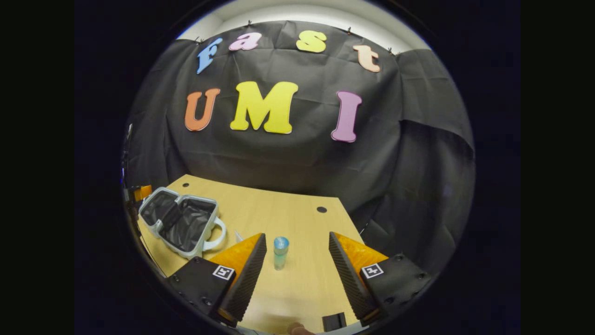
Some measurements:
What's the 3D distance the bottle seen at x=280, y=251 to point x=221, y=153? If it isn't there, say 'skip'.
28.5 in.
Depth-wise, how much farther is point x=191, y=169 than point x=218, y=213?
13.9 in.
